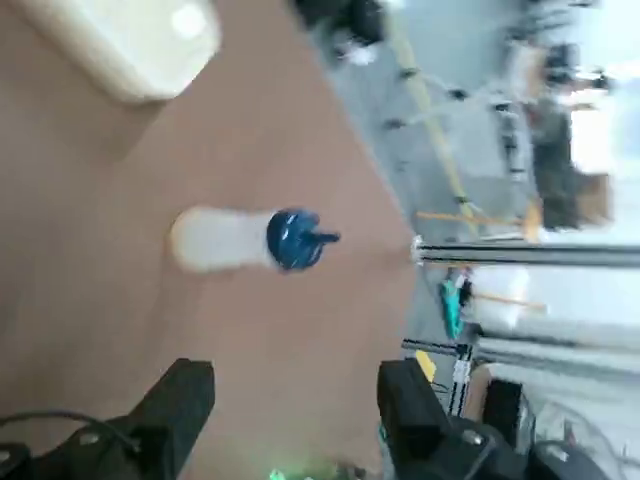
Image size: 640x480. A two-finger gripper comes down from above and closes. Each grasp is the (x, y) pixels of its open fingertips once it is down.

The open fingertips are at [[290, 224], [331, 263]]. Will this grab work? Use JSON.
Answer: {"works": true}

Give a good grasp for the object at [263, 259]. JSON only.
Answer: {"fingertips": [[302, 270], [314, 209]]}

